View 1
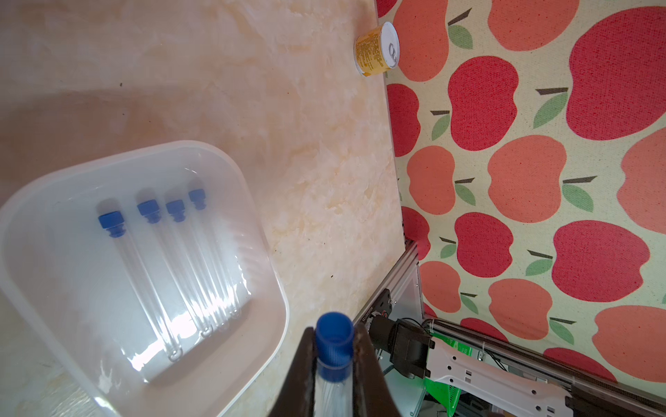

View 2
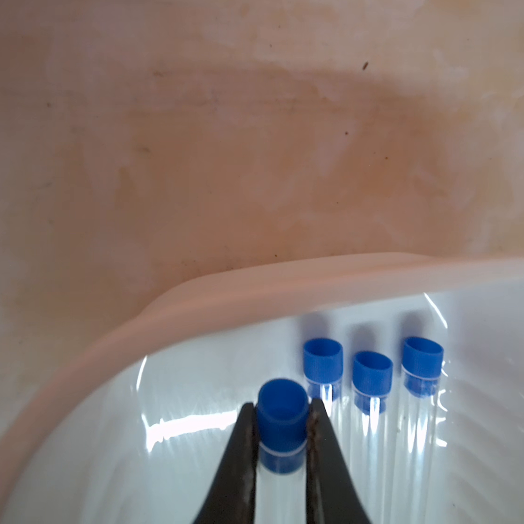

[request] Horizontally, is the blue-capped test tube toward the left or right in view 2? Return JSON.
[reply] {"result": "right"}
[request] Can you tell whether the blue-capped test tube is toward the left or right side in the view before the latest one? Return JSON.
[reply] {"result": "left"}
